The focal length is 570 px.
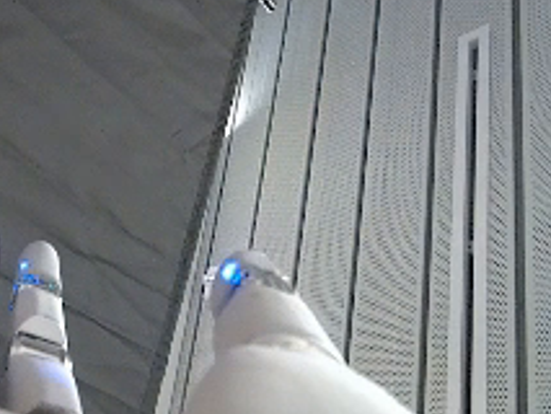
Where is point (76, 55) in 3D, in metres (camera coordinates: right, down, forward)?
(-0.329, -0.240, 0.936)

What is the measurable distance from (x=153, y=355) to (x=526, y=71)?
124.8 centimetres

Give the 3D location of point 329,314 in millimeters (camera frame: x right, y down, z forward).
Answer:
(136, 291, 1807)

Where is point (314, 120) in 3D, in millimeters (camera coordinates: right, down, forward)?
(103, -269, 2153)

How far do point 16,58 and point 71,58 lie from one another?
0.106 meters

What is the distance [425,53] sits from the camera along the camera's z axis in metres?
2.004

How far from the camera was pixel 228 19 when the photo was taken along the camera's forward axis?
1251 mm

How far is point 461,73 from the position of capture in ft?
6.233

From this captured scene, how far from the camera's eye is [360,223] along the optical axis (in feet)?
6.177

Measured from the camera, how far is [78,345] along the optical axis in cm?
88.8

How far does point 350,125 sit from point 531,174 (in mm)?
548

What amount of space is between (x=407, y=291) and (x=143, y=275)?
88.8cm

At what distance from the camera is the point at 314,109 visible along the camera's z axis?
2.176 metres

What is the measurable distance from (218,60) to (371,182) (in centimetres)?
82.4

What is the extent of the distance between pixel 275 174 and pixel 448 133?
0.554 metres

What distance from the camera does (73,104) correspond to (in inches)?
36.50

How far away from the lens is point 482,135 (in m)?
1.790

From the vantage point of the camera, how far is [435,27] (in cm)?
202.5
